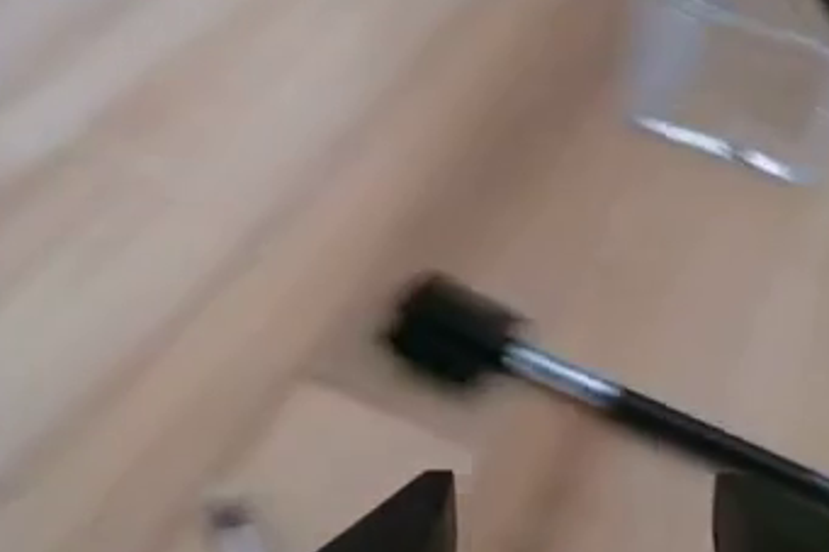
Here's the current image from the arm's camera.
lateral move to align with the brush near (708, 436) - 28 millimeters right
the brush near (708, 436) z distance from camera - 158 millimeters
